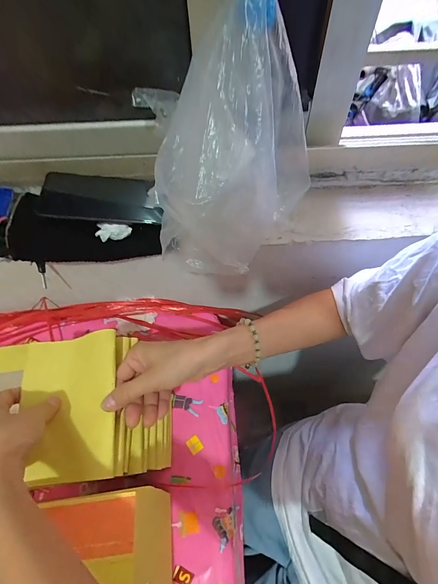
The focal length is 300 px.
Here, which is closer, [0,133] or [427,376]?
[427,376]

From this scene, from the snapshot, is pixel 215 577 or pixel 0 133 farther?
pixel 0 133

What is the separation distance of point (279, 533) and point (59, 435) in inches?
15.87

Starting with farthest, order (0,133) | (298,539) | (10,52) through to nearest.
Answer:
(10,52) → (298,539) → (0,133)

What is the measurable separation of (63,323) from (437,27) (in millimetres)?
1428

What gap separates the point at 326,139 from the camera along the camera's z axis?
0.44m

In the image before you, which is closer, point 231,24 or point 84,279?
point 231,24

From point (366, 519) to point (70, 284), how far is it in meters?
0.53

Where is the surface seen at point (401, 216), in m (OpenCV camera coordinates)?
(0.255, -0.103, 0.427)

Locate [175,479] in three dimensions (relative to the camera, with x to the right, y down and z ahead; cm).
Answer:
(-5.8, 24.7, 38.0)

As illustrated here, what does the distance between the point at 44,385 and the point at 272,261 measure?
339 mm

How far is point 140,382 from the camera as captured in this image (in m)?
0.31

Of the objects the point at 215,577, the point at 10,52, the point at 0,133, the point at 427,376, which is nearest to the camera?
the point at 427,376

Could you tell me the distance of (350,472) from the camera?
0.38m

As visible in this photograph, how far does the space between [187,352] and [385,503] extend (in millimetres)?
285

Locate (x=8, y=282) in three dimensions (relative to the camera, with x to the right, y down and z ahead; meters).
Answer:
(-0.319, -0.011, 0.480)

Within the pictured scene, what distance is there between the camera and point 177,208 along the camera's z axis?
0.27 meters

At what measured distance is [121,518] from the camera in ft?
0.82

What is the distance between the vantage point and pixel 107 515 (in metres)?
0.25

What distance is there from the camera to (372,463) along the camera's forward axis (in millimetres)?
351

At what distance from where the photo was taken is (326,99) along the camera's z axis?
0.39 metres

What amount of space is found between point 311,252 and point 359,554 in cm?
39.3

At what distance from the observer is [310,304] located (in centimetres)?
39.6
